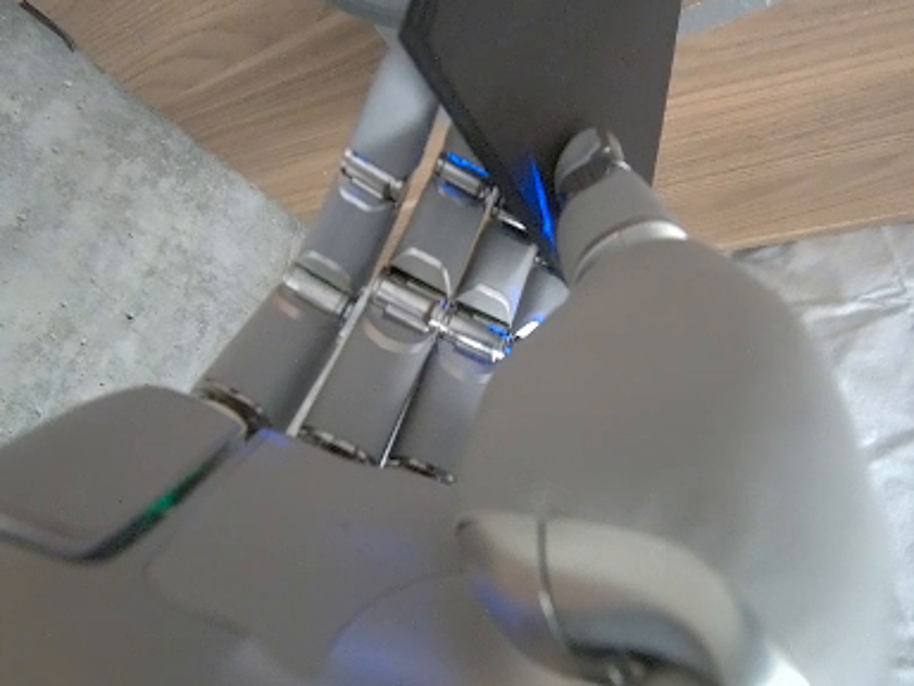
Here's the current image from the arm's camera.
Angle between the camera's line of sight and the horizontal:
21 deg
